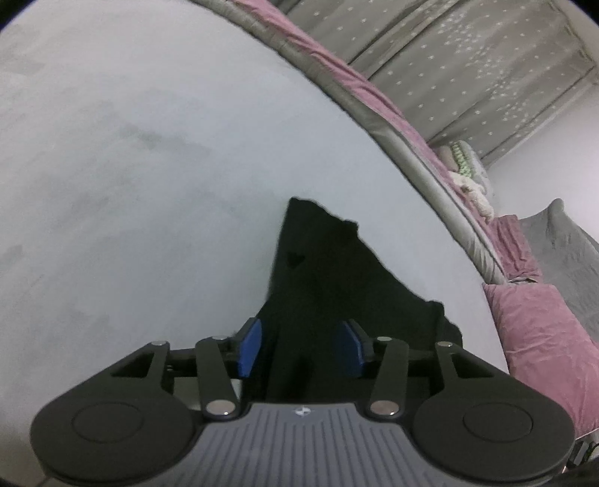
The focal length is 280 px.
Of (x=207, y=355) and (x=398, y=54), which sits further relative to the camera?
(x=398, y=54)

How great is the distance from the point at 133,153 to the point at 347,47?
217.3 centimetres

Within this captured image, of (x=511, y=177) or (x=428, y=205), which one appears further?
(x=511, y=177)

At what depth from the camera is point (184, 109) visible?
242 millimetres

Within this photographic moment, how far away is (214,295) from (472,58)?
2471mm

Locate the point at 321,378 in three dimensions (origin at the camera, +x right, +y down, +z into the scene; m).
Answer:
(0.013, 0.081, 0.174)

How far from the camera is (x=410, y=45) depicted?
60.44 inches

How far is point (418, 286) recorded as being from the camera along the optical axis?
1.305 feet

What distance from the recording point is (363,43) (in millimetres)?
1603

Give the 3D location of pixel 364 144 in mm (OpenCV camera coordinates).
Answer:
(161, -289, 654)

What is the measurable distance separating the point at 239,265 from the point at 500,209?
211.2 cm

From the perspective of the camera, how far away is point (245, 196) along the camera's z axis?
23.6 cm

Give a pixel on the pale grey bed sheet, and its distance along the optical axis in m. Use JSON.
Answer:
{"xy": [149, 150], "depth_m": 0.186}

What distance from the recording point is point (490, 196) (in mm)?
1547

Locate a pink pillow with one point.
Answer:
[543,344]

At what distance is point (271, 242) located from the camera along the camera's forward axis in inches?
8.97

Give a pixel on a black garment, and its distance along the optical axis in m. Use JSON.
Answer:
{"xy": [318, 269], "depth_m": 0.236}

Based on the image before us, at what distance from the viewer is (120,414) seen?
0.157 feet

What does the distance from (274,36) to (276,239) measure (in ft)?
2.577
